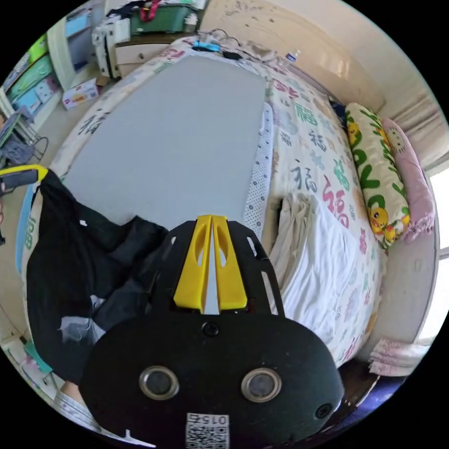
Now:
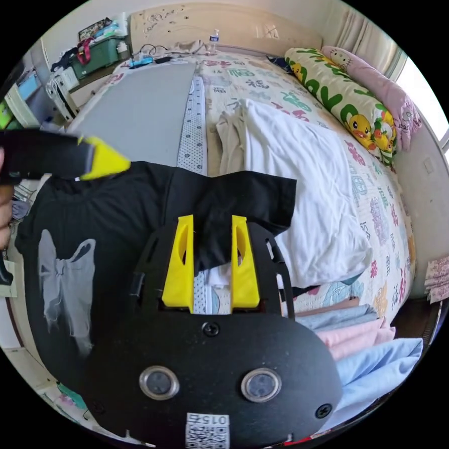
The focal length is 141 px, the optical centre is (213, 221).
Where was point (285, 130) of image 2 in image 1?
[328, 247]
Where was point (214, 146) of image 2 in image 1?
[269, 228]
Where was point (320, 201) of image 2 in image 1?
[319, 306]
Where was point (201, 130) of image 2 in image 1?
[264, 203]
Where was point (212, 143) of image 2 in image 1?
[269, 223]
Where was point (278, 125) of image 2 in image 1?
[328, 242]
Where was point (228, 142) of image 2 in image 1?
[285, 240]
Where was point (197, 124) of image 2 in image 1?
[262, 192]
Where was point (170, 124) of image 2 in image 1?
[238, 180]
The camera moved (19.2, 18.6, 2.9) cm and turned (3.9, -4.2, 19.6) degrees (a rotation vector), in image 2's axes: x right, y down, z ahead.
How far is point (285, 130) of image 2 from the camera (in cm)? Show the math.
In image 1: (328, 247)
Lens distortion: too large to triangulate
Estimated depth: about 26.3 cm
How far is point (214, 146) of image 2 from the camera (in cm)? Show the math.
In image 1: (269, 228)
Lens distortion: too large to triangulate
Estimated depth: about 34.4 cm
